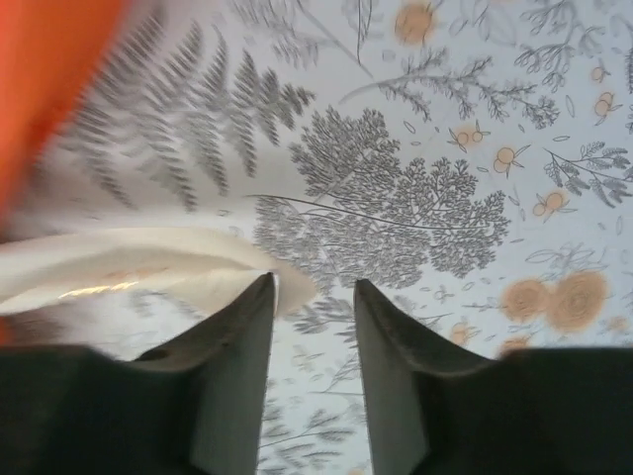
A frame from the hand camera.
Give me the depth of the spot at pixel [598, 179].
24.5 cm
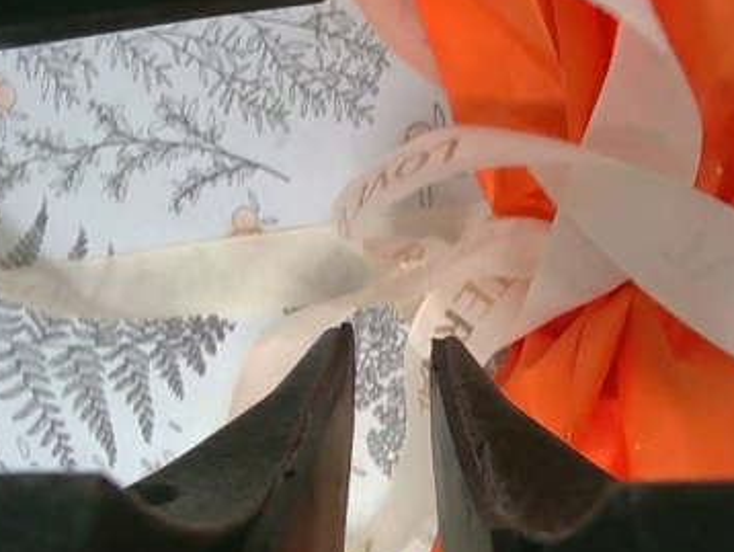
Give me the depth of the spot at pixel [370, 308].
24.4 cm
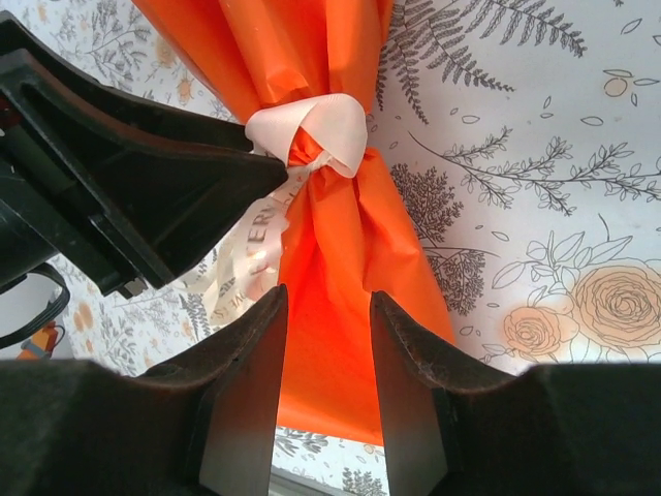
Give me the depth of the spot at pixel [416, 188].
22.3 cm
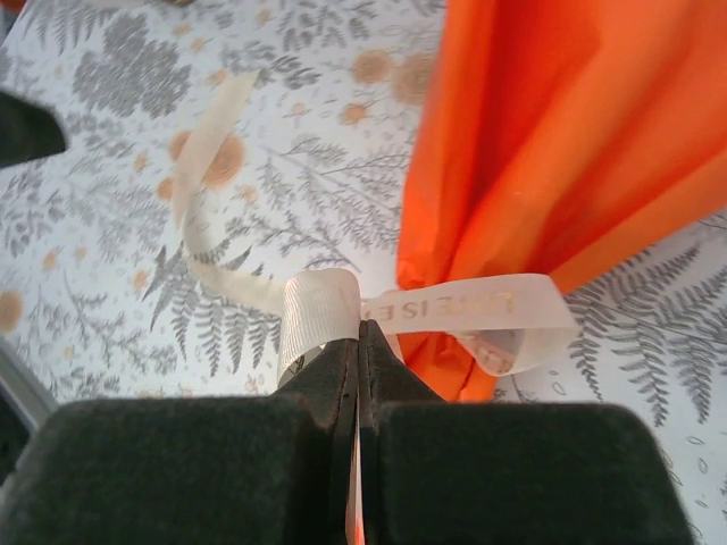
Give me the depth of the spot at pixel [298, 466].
3.7 cm
